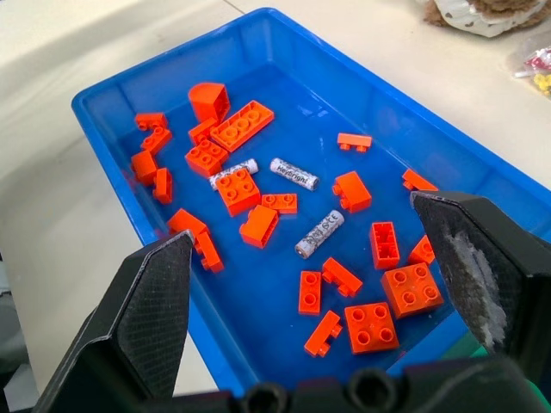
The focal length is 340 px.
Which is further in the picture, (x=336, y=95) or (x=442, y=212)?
(x=336, y=95)

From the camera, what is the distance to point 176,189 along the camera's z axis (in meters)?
0.294

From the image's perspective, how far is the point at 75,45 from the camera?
0.443 metres

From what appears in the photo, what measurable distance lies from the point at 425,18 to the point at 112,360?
49.3 cm

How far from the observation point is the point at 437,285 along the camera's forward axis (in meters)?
0.225

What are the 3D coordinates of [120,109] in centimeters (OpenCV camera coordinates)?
(-14.8, -9.5, 33.0)

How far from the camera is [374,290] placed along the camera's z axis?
9.12 inches

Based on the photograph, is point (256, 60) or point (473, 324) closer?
point (473, 324)

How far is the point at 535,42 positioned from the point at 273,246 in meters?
0.374

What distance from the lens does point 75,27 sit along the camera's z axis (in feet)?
1.546

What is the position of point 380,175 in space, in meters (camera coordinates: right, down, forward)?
(0.091, -0.026, 0.284)

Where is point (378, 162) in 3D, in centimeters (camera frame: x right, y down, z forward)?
(9.2, -3.8, 29.1)

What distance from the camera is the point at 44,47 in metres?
0.445

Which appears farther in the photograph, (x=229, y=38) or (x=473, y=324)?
(x=229, y=38)

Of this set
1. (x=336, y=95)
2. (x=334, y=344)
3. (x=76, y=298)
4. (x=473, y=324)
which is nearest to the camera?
(x=473, y=324)

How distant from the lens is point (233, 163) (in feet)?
0.993

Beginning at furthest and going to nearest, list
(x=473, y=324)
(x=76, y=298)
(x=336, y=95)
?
(x=336, y=95), (x=76, y=298), (x=473, y=324)

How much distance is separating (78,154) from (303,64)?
0.770 feet

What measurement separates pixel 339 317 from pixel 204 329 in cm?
8.6

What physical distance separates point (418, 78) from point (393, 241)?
0.221 m

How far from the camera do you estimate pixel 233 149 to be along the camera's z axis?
0.308m

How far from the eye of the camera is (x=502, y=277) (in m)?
0.063

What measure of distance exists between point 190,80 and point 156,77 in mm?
35
